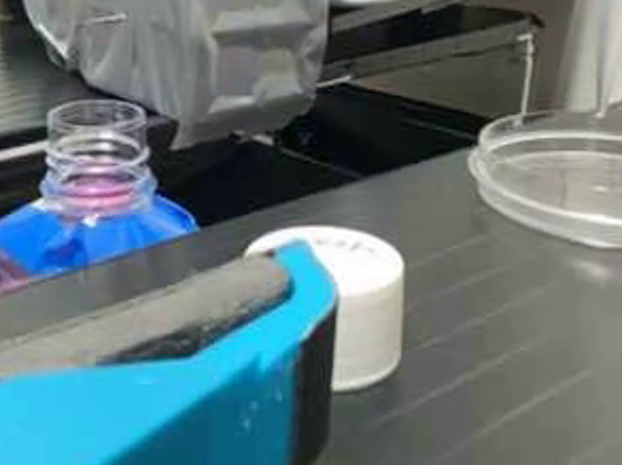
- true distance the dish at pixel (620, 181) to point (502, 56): 34.3 cm
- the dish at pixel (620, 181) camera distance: 35.4 cm
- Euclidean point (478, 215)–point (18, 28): 40.5 cm
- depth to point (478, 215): 32.7 cm
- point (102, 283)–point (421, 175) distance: 14.4 cm
